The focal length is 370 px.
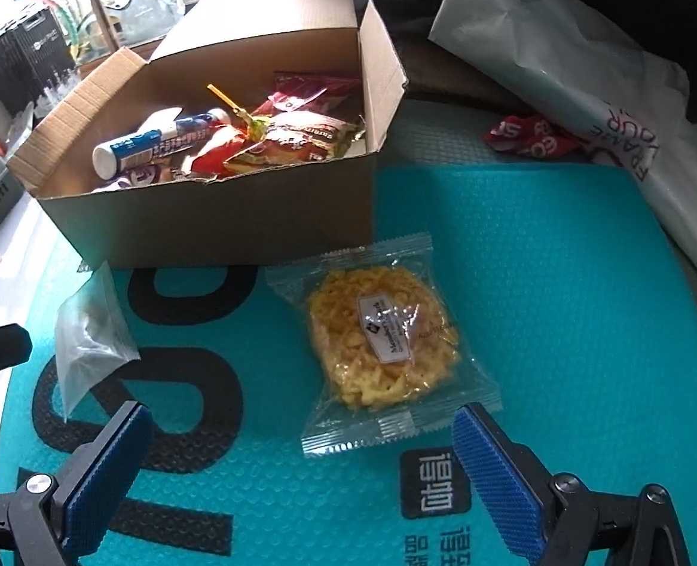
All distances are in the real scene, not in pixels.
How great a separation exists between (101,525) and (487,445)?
105mm

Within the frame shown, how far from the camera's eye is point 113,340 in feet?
0.600

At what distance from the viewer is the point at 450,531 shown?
0.155 m

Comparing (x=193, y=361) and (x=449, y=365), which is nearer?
(x=449, y=365)

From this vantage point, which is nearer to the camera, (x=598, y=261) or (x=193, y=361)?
(x=193, y=361)

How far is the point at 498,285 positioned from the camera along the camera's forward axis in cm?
23.5

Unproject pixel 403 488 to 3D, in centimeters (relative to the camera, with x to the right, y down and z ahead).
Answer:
(3.1, 10.6, 17.0)

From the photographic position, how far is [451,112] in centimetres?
36.0

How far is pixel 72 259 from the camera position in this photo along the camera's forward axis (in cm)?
26.5

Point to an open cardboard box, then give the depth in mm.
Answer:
(215, 223), 206 mm

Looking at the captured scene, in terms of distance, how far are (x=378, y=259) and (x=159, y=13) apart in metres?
2.665

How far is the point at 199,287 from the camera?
0.242 meters

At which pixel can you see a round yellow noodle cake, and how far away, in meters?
(385, 343), 0.183 meters

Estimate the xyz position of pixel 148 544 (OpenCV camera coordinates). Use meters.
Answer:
(-0.109, 0.149, 0.146)

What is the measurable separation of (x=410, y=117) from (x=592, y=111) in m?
0.190

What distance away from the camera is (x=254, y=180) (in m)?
0.177

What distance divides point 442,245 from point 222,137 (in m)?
0.198

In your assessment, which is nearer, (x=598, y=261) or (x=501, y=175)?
(x=598, y=261)

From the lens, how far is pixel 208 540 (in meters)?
0.152

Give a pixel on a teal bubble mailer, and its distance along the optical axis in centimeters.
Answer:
(579, 272), 23.7 centimeters
